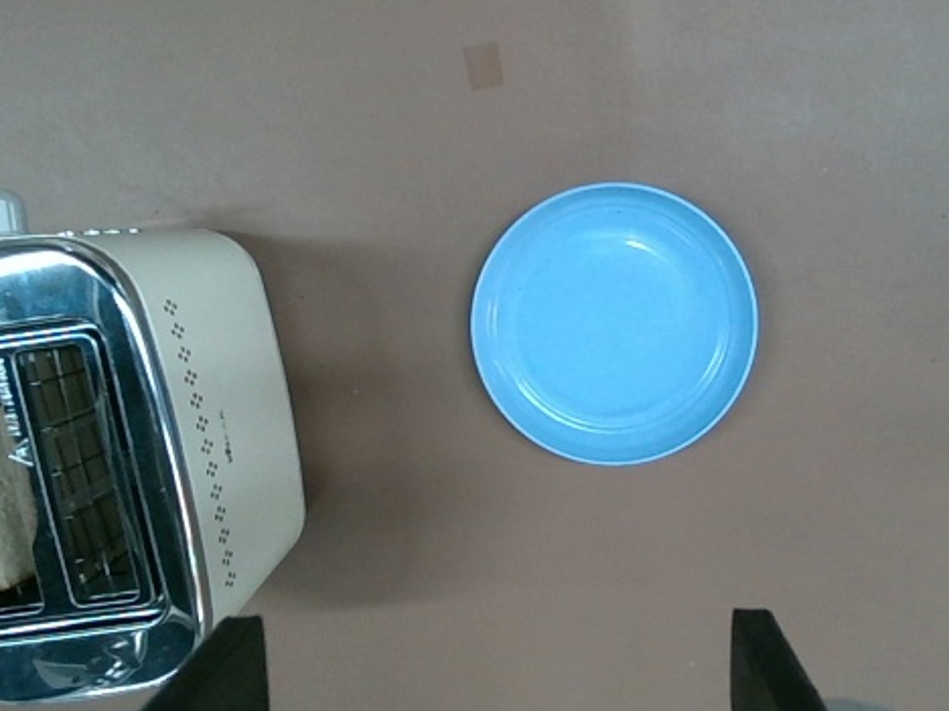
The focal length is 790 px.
Prompt: Which side of the frame should the arm head for if it wants to avoid the toaster: left or right?
Response: right

Prompt: If you push the toaster toward the centre of the photo, on which side of it are you, right or left?
Response: left

